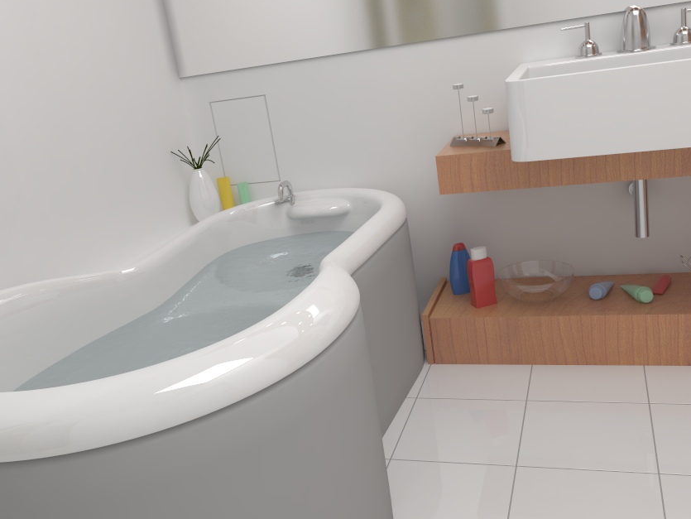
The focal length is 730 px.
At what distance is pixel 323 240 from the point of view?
2576 mm

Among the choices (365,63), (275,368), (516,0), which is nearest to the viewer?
(275,368)

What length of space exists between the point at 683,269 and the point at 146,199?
6.10 feet

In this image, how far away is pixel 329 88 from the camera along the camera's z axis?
266 centimetres

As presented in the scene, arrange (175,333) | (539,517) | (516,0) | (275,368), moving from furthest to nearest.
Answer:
(516,0) → (175,333) → (539,517) → (275,368)

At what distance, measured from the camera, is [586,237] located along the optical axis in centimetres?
256

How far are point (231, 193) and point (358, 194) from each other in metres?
0.58

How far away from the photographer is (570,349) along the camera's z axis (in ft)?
7.67

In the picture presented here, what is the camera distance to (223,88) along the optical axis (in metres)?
2.78

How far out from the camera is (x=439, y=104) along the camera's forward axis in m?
2.56

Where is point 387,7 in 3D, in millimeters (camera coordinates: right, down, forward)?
(144, -859, 2495)

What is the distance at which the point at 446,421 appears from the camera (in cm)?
214

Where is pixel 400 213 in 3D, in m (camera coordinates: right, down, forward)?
(0.17, -0.15, 2.32)

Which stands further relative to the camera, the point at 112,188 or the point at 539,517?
the point at 112,188

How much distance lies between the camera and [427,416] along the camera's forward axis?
2.18 m

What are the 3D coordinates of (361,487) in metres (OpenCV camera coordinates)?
(0.03, 0.45, 1.45)

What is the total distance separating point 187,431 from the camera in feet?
3.75

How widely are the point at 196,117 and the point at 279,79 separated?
39cm

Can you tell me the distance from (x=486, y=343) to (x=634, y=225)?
2.14ft

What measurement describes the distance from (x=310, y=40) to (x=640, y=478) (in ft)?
5.77

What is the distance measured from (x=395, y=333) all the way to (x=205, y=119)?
47.8 inches

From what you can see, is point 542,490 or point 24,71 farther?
point 24,71

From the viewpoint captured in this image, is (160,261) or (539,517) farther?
(160,261)
